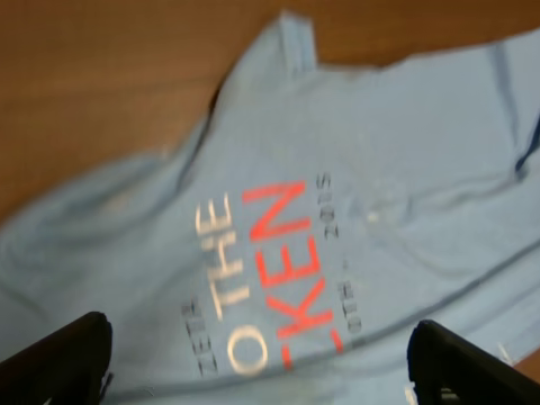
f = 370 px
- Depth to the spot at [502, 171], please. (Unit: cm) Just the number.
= 40.7
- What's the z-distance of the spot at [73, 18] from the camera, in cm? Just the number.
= 26.6
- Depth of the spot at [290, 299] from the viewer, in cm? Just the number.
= 31.5
